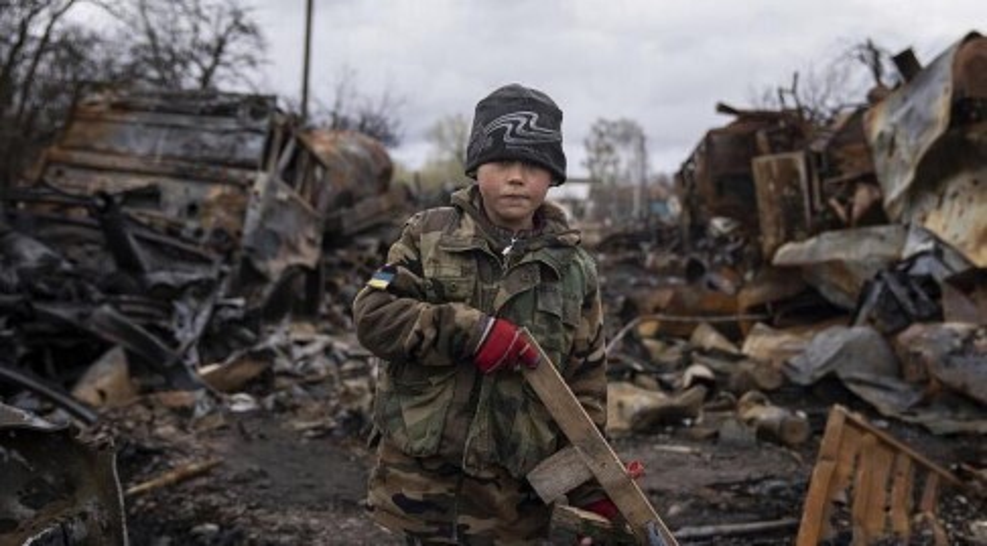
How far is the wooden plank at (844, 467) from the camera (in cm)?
350.1
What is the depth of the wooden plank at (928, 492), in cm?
382.7
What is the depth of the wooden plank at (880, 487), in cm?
363.7
